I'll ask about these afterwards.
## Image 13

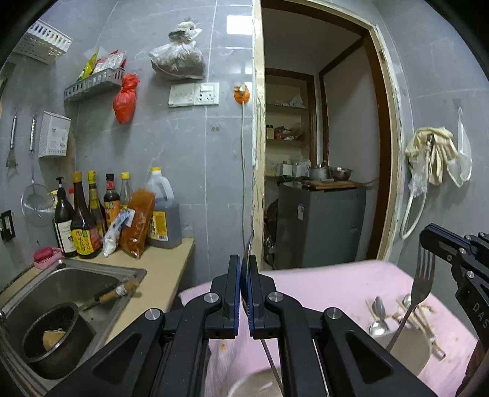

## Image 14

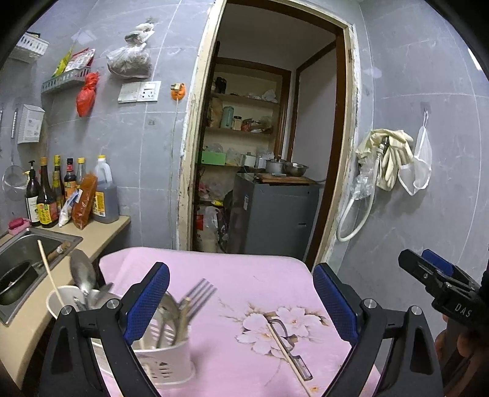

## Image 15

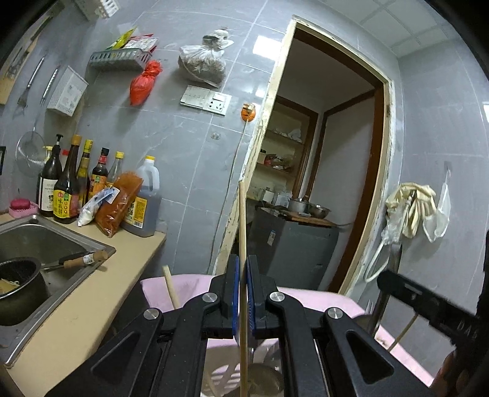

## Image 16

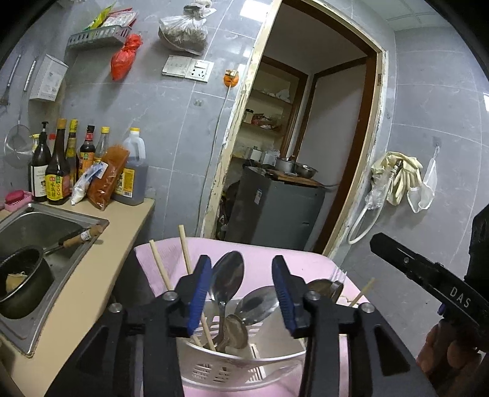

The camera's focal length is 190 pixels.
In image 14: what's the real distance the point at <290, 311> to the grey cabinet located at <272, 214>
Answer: 0.870 metres
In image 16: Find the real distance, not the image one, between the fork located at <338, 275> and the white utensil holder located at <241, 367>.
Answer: 0.482 metres
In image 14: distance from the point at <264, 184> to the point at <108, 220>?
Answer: 0.857 metres
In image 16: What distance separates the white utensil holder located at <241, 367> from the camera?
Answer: 0.126 metres
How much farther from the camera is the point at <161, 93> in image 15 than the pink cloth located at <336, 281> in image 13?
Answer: 0.173 metres
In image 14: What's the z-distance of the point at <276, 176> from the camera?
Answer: 1.276 metres
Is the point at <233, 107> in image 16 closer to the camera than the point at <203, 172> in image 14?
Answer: Yep
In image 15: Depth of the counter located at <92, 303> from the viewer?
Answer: 0.205 metres
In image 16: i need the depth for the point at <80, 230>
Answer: 0.340 metres
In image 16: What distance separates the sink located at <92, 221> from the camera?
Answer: 0.383 metres
